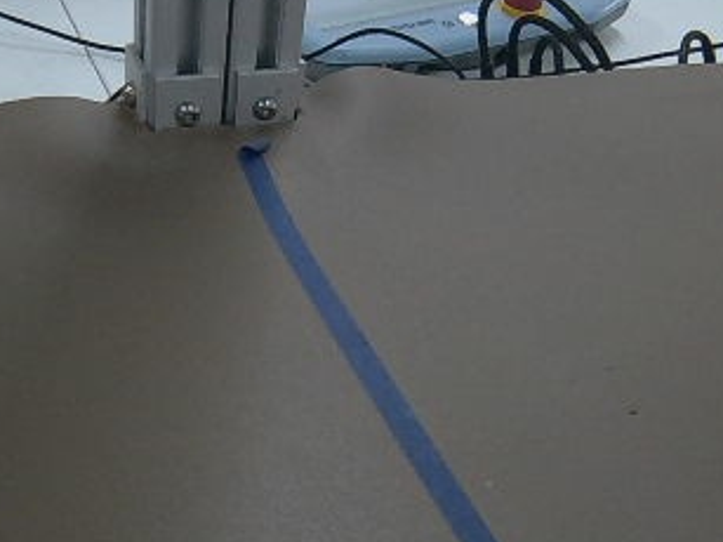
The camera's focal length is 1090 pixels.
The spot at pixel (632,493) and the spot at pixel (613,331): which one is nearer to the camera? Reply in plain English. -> The closer one is the spot at pixel (632,493).
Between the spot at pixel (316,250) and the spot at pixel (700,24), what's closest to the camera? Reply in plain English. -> The spot at pixel (316,250) is closer.
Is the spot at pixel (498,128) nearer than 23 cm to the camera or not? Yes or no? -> No.
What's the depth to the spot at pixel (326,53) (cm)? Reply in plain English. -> Somewhere near 66.6 cm.
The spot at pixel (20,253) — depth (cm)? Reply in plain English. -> Roughly 36.5 cm from the viewpoint.
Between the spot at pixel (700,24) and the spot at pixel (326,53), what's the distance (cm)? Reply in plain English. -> 34.9 cm or so.
